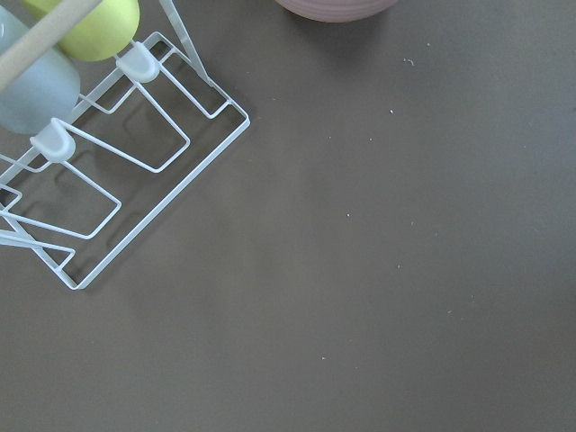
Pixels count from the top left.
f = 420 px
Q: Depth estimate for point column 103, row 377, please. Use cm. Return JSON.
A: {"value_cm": 37.5}
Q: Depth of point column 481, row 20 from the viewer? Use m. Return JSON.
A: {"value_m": 0.416}
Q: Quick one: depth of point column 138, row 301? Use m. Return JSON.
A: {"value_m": 0.384}
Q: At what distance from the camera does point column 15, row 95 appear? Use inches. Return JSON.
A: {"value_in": 11.3}
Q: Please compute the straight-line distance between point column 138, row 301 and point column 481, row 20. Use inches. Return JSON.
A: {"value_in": 16.9}
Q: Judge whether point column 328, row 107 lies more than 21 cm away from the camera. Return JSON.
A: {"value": true}
